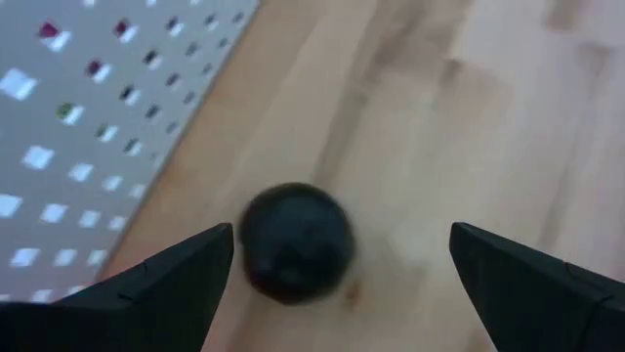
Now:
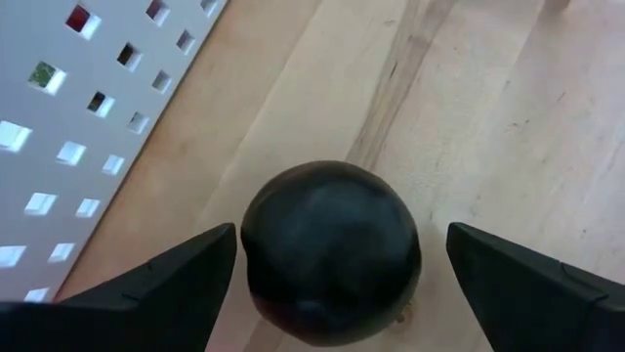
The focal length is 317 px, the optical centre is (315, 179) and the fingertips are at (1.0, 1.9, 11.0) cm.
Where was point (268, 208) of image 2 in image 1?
[249, 218]
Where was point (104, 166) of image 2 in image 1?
[129, 193]
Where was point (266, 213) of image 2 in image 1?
[248, 221]
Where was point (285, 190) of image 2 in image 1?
[261, 205]
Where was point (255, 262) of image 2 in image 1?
[247, 251]
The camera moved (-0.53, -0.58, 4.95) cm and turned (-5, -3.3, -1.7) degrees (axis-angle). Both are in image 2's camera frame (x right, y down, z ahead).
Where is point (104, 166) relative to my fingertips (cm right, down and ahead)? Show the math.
Match in image 1: (129, 193)
Lens distortion: small
With the camera's turn undone = (129, 193) rotated by (5, 3.3, 1.7) degrees = (153, 160)
Shift in x = 153 - 104 = 49 px
Pixels from centre = 153 - 315 = -162 px
Depth = (focal length × move right - pixels from centre × move ahead) / shift = (317 × (-0.53) - (-162) × 4.95) / 49 = (-168.01 - (-801.9)) / 49 = 633.89 / 49 = 12.9 cm
Right of the camera = (x - centre x) × depth / focal length = (104 - 315) × 12.9 / 317 = -8.6 cm
Down from the camera = (y - centre y) × depth / focal length = (166 - 179) × 12.9 / 317 = -0.5 cm
From the fingertips = (right, down, depth) - fingertips = (-8.6, -0.5, 12.9) - (1.0, 1.9, 11.0) = (-9.6, -2.4, 1.9) cm
Between the fingers? no
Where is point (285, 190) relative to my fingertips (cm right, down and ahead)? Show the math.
Match in image 1: (261, 205)
Lens distortion: small, but there's too little parallax to triangulate reliably
Estimated depth ≈ 9.2 cm
Right of the camera = (x - centre x) × depth / focal length = (285 - 315) × 9.2 / 317 = -0.9 cm
Down from the camera = (y - centre y) × depth / focal length = (190 - 179) × 9.2 / 317 = 0.3 cm
From the fingertips = (right, down, depth) - fingertips = (-0.9, 0.3, 9.2) - (1.0, 1.9, 11.0) = (-1.9, -1.6, -1.8) cm
Between the fingers? no
